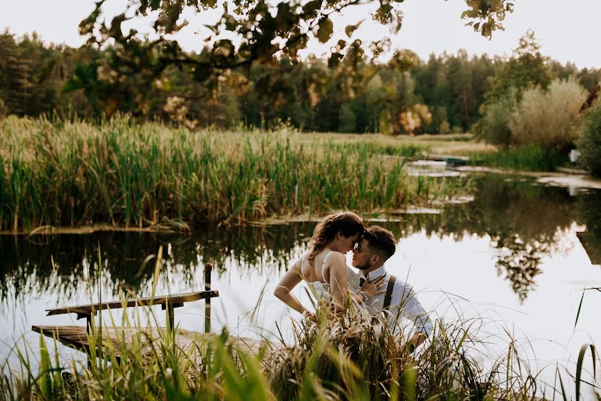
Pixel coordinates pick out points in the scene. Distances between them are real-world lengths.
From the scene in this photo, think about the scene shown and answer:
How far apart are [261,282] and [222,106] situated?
1779 inches

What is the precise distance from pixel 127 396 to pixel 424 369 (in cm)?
126

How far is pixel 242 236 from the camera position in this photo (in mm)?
8781

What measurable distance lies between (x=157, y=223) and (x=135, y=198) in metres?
0.49

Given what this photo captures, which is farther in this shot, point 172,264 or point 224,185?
point 224,185

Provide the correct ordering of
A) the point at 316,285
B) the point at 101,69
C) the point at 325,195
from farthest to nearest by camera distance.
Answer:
the point at 325,195
the point at 316,285
the point at 101,69

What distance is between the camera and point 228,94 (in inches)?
1982

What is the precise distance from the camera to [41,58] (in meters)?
50.4

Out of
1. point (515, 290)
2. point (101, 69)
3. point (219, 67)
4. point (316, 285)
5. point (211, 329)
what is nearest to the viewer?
point (101, 69)

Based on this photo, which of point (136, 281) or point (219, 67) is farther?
point (136, 281)

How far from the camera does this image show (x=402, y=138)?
156 ft

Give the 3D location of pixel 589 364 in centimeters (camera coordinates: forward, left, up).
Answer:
(423, -184, -105)

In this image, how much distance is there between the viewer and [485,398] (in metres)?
2.65

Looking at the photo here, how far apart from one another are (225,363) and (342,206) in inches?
364

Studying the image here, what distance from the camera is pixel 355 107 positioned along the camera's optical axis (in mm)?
71688

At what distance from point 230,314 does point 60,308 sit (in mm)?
1438

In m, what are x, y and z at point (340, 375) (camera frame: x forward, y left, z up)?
(2.54, -0.15, -0.67)

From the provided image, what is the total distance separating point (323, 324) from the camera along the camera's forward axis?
2.68 meters

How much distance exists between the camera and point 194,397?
8.90ft

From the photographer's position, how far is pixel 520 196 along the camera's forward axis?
49.6 feet

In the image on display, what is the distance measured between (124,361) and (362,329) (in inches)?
41.7

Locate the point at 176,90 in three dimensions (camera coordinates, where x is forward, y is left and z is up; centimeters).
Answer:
(211, 39, 35)
